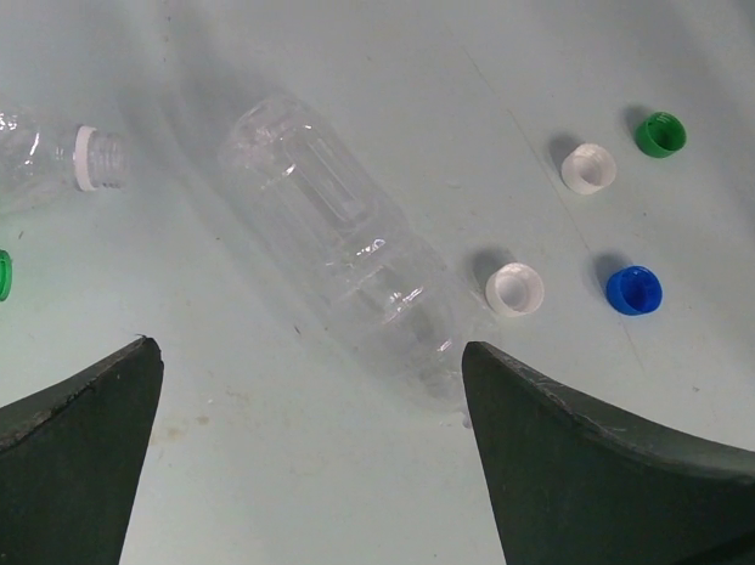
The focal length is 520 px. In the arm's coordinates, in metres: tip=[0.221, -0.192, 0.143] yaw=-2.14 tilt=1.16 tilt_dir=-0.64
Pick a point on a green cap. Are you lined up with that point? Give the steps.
Green cap: at (661, 136)
Going straight down, the gripper lands at: (269, 393)
Gap right in the image ≈ 0.271 m
Gap up in the image ≈ 0.179 m
Image right, in the arm's axes = (cos(yaw), sin(yaw)) = (cos(-2.14), sin(-2.14)) = (-0.539, -0.842)
Image up, in the arm's axes = (-sin(yaw), cos(yaw)) = (0.842, -0.539)
Move = gap right × image right + gap up × image up = 0.271 × (-0.539, -0.842) + 0.179 × (0.842, -0.539) = (0.005, -0.325) m
Goal = tip + move = (0.221, -0.192) + (0.005, -0.325) = (0.226, -0.517) m
Distance to move = √(0.005² + (-0.325)²) = 0.325 m
Lined up (within 0.02 m)? 0.325 ≥ 0.02, so no
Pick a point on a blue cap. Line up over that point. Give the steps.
Blue cap: at (632, 288)
Going straight down, the gripper lands at: (269, 393)
Gap right in the image ≈ 0.228 m
Gap up in the image ≈ 0.066 m
Image right, in the arm's axes = (cos(yaw), sin(yaw)) = (cos(-2.14), sin(-2.14)) = (-0.539, -0.842)
Image up, in the arm's axes = (-sin(yaw), cos(yaw)) = (0.842, -0.539)
Move = gap right × image right + gap up × image up = 0.228 × (-0.539, -0.842) + 0.066 × (0.842, -0.539) = (-0.067, -0.228) m
Goal = tip + move = (0.221, -0.192) + (-0.067, -0.228) = (0.154, -0.420) m
Distance to move = √((-0.067)² + (-0.228)²) = 0.238 m
Already lined up (within 0.02 m)? 0.238 ≥ 0.02, so no
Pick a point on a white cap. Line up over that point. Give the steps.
White cap: at (590, 164)
Going straight down, the gripper lands at: (269, 393)
Gap right in the image ≈ 0.208 m
Gap up in the image ≈ 0.150 m
Image right, in the arm's axes = (cos(yaw), sin(yaw)) = (cos(-2.14), sin(-2.14)) = (-0.539, -0.842)
Image up, in the arm's axes = (-sin(yaw), cos(yaw)) = (0.842, -0.539)
Move = gap right × image right + gap up × image up = 0.208 × (-0.539, -0.842) + 0.150 × (0.842, -0.539) = (0.014, -0.256) m
Goal = tip + move = (0.221, -0.192) + (0.014, -0.256) = (0.235, -0.448) m
Distance to move = √(0.014² + (-0.256)²) = 0.256 m
Already lined up (within 0.02 m)? 0.256 ≥ 0.02, so no
